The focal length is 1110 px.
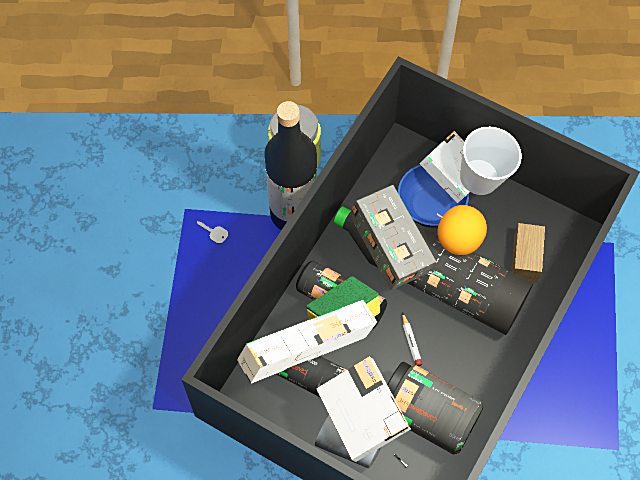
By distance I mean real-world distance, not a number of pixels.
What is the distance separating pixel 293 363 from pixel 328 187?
30.0cm

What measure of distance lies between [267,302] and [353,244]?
184 millimetres

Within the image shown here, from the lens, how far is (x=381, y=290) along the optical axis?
1.710m

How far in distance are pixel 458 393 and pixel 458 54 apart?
1.559 meters

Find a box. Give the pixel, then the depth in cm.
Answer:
(447, 166), 171.0 cm

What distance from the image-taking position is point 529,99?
2.876 meters

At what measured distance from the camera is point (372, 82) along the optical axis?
114.20 inches

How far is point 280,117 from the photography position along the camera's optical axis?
1.496 meters

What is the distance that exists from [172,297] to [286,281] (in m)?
0.179

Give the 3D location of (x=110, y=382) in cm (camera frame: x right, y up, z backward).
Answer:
(-31.2, -21.2, -165.1)

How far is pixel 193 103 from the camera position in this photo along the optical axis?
287.5 centimetres

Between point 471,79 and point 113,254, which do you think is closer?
point 113,254

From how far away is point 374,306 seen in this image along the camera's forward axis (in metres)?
1.596

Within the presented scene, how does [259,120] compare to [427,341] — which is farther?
[259,120]

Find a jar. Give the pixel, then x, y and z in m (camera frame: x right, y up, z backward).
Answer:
[434, 407], at (0.159, -0.233, -1.542)

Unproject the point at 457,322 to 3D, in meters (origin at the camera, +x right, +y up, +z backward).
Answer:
(0.209, -0.125, -1.687)

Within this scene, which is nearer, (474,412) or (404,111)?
(474,412)

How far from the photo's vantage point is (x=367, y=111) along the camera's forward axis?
5.427ft

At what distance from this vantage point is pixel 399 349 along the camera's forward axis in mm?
1668
